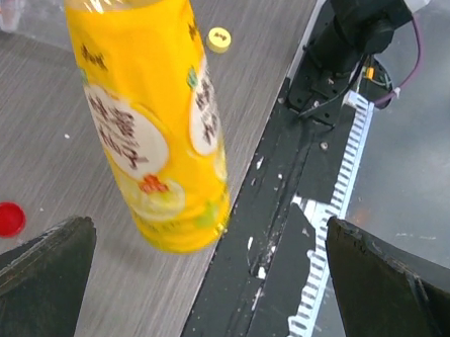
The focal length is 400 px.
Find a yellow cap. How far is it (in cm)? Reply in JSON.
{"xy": [218, 37], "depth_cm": 49.2}
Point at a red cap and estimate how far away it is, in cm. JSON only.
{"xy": [5, 219], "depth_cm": 36.2}
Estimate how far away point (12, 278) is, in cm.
8.9
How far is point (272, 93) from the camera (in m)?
0.498
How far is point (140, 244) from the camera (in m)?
0.394
